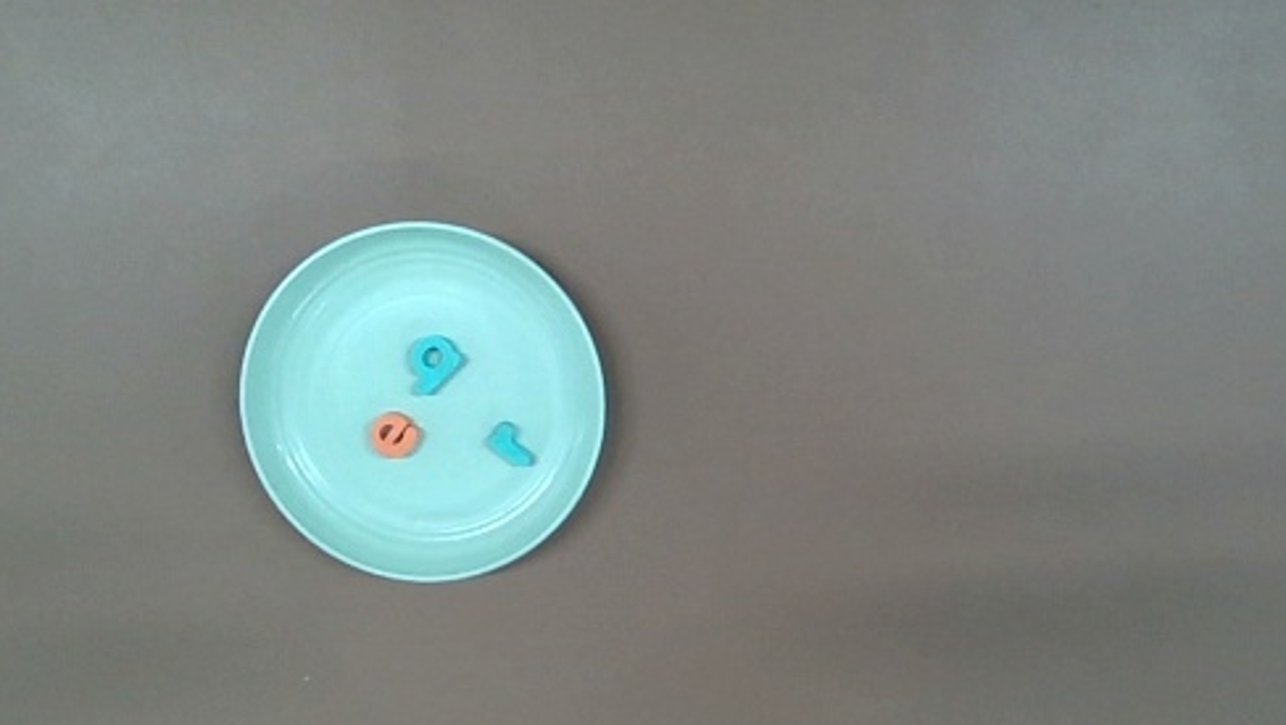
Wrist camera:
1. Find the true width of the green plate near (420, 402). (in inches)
Approximately 7.9 inches.
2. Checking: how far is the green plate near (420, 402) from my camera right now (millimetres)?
Approximately 575 millimetres.
